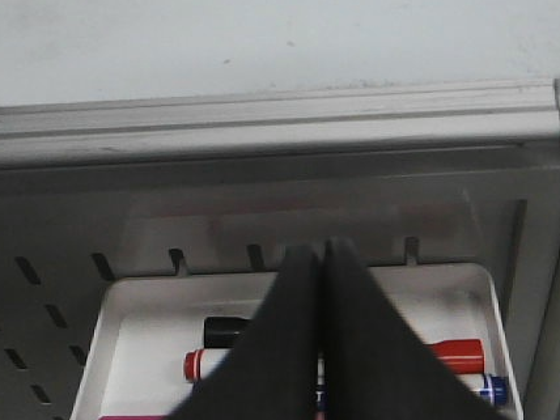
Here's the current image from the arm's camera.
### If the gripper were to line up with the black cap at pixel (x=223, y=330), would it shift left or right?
Left

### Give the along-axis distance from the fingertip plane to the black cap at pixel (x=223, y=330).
Approx. 0.173 metres

